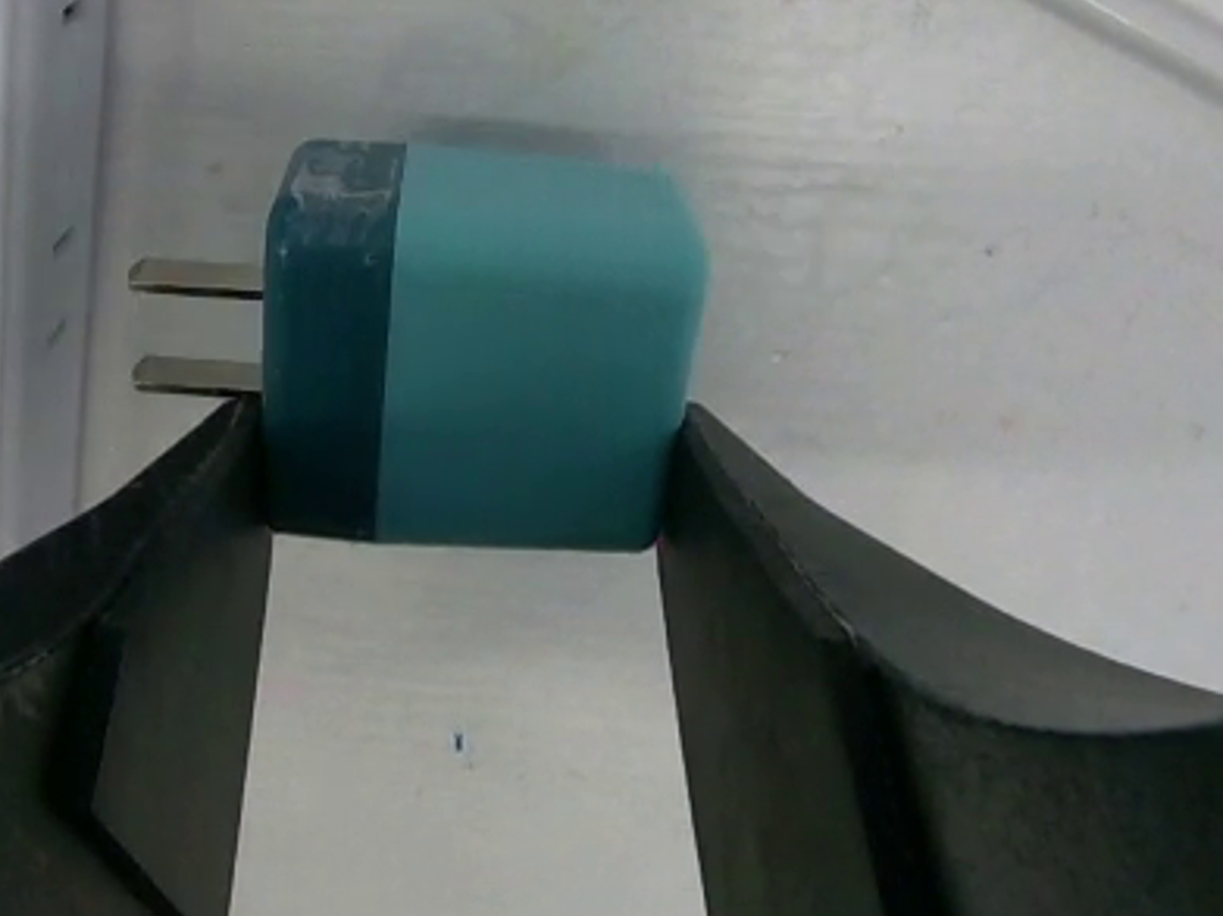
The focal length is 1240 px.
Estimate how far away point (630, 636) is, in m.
0.193
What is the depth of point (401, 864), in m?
0.214
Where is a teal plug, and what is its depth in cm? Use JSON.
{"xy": [486, 317], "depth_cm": 12.5}
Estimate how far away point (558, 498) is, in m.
0.133
